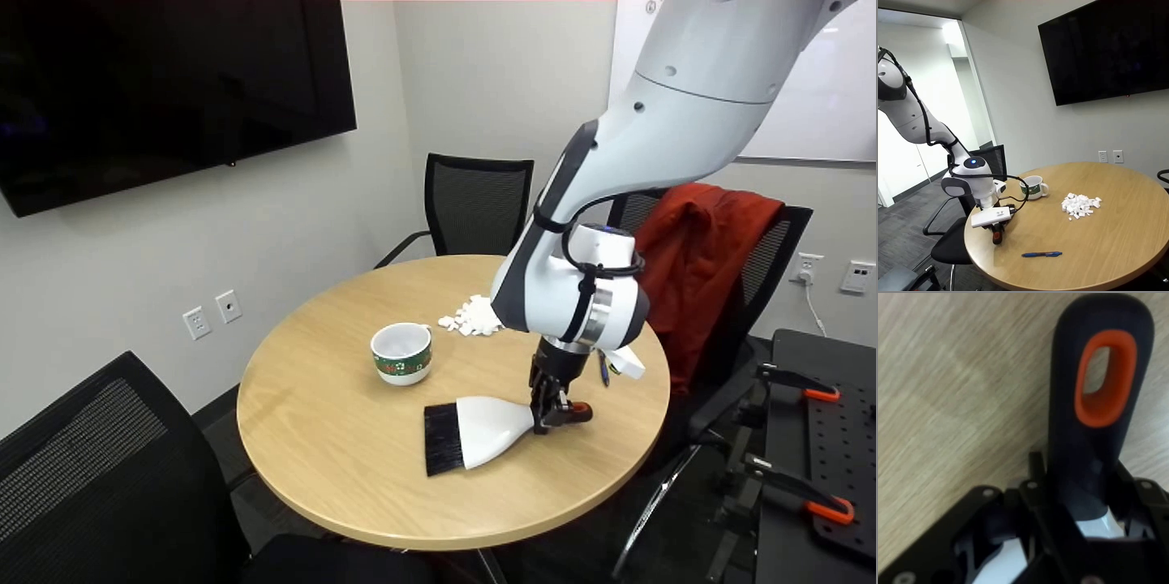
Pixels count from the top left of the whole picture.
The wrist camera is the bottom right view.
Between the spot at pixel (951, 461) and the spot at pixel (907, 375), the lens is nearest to the spot at pixel (907, 375).
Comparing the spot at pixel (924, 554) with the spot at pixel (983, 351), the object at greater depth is the spot at pixel (983, 351).
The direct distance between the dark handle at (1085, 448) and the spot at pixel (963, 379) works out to 7.0 centimeters.
